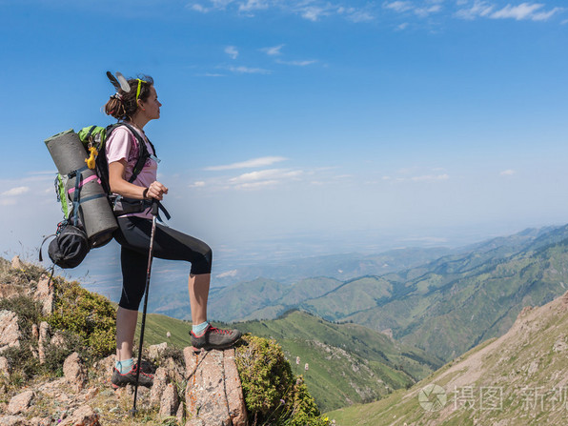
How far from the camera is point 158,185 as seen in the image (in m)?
5.92

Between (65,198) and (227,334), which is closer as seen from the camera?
(65,198)

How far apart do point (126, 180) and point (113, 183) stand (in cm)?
26

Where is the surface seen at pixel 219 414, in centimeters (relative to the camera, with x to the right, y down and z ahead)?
(-111, 348, 663)

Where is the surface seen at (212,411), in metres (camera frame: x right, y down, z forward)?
(-1.26, 3.47, 6.71)

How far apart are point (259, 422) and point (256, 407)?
0.62 metres

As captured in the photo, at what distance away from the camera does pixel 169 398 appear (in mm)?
7088

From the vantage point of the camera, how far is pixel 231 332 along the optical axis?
7.80 meters

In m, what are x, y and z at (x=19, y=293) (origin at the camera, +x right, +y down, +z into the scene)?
(-7.55, 2.29, 11.13)

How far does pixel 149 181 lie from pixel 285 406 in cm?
542

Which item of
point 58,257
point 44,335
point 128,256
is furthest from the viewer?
point 44,335

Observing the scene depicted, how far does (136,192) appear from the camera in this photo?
594 centimetres

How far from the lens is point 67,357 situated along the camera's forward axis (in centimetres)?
892

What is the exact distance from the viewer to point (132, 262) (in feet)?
23.5

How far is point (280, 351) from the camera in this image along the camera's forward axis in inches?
332

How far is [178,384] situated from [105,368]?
6.61 ft

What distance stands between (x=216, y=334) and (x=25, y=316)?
5.72 m

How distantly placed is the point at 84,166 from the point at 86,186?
38 cm

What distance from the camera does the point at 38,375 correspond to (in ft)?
28.0

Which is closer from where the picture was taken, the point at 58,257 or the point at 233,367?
the point at 58,257

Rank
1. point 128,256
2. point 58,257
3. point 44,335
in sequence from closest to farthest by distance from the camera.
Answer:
point 58,257 < point 128,256 < point 44,335

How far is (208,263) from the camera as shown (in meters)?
6.76

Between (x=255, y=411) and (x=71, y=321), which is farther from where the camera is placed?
(x=71, y=321)
